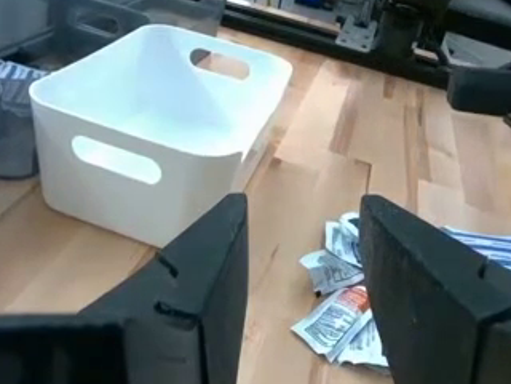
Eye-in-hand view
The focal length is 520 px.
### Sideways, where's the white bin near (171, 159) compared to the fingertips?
Left 6.1cm.

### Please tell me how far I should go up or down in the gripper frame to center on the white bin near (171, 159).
Down 6.2cm.

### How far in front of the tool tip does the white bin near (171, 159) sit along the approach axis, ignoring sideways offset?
Roughly 17.0cm.

